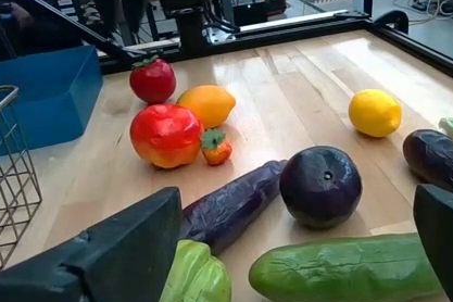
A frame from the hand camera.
In this image, is the produce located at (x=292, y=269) less than 6 cm from the tips of the fingers? Yes or no?
Answer: No
